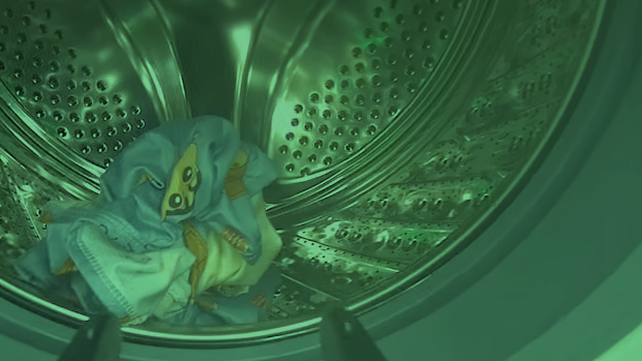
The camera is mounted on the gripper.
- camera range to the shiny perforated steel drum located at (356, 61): 481 millimetres
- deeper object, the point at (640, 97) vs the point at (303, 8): The point at (303, 8)
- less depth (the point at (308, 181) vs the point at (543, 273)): The point at (543, 273)
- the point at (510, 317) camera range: 202 millimetres
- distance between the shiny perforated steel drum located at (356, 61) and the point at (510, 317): 323 millimetres
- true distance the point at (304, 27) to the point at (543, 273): 311 millimetres
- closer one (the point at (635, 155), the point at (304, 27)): The point at (635, 155)
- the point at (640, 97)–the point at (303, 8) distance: 300 millimetres
